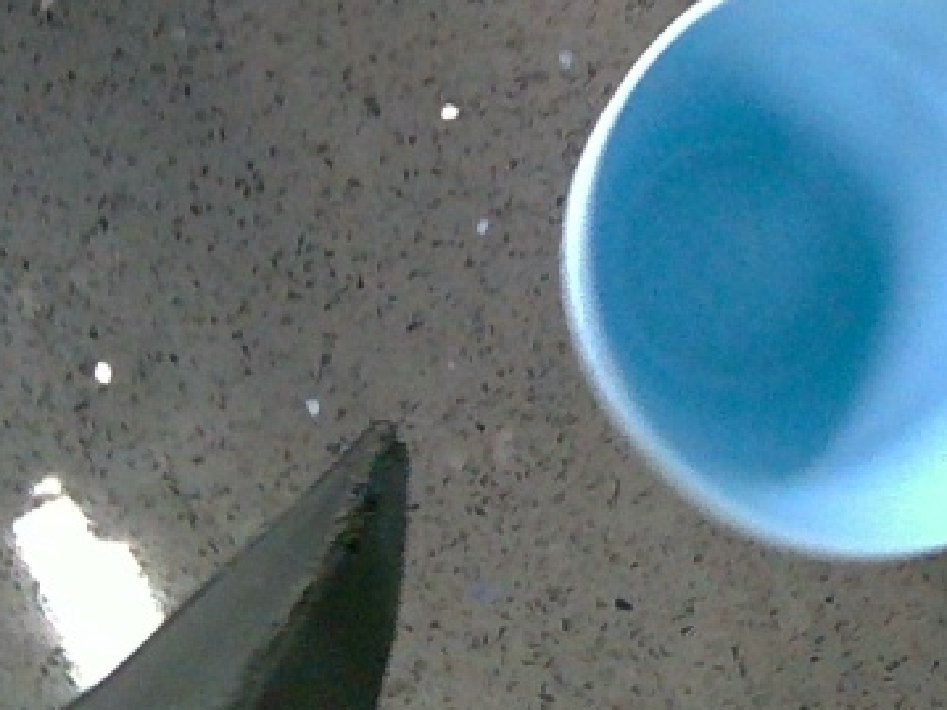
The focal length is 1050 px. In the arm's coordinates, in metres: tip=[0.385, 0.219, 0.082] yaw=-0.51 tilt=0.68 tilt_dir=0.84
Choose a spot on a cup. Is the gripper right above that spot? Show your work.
Cup: pixel (861, 254)
Spot straight below the gripper: (555, 392)
Gap right in the image ≈ 0.064 m
Gap up in the image ≈ 0.031 m
Image right, in the arm's axes = (cos(yaw), sin(yaw)) = (cos(-0.51), sin(-0.51)) = (0.873, -0.488)
Image up, in the arm's axes = (-sin(yaw), cos(yaw)) = (0.488, 0.873)
Move = gap right × image right + gap up × image up = 0.064 × (0.873, -0.488) + 0.031 × (0.488, 0.873) = (0.071, -0.004) m
Goal = tip + move = (0.385, 0.219) + (0.071, -0.004) = (0.456, 0.215) m
Distance to move = √(0.071² + (-0.004)²) = 0.071 m
Lined up (within 0.02 m)? 0.071 ≥ 0.02, so no
